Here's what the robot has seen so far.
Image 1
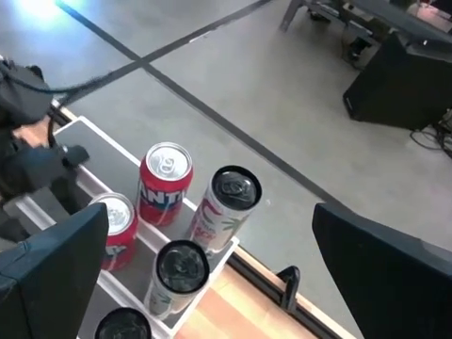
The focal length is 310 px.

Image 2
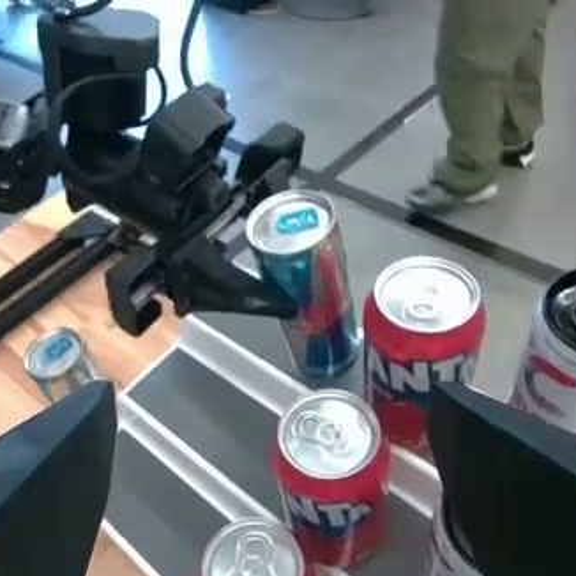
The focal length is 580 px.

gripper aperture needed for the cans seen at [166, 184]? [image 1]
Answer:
2.4 inches
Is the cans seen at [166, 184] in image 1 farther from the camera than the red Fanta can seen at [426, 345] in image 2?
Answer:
yes
